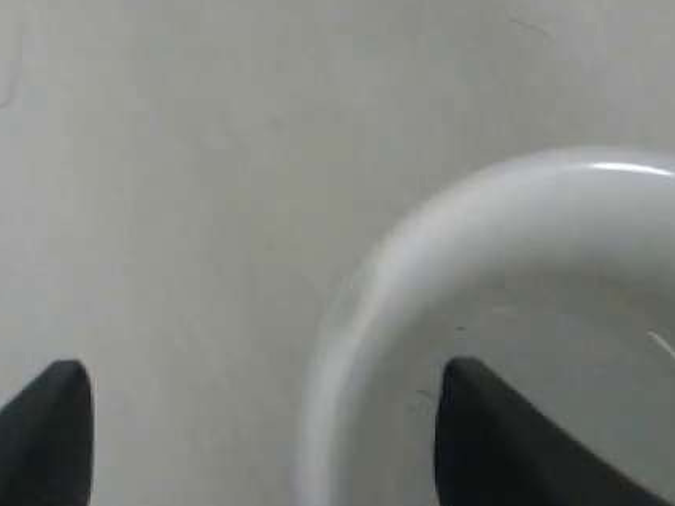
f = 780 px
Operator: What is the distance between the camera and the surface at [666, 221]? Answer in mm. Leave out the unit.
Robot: 167
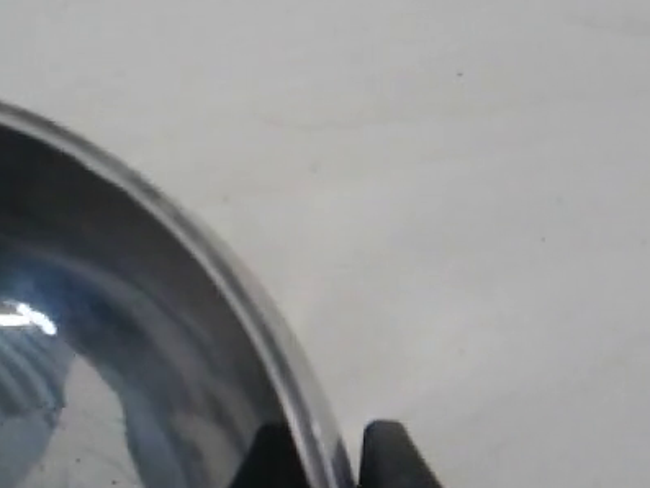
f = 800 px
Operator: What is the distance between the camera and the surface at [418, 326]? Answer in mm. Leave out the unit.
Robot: 153
